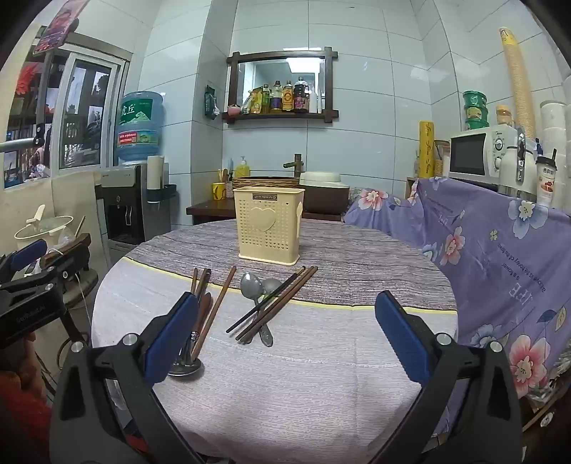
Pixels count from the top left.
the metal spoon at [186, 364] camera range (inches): 7
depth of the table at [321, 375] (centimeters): 19
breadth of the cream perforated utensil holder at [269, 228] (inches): 5
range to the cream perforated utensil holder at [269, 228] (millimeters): 449
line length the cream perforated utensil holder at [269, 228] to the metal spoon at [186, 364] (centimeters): 31
